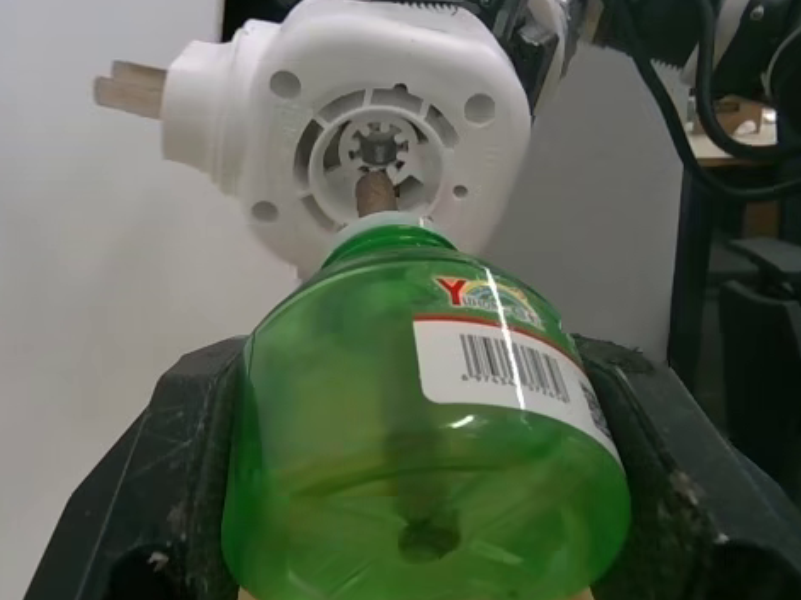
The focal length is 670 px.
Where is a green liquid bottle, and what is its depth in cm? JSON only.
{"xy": [429, 483], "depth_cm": 6.4}
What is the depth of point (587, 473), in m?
0.07
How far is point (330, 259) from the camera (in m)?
0.10
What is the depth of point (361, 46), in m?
0.12
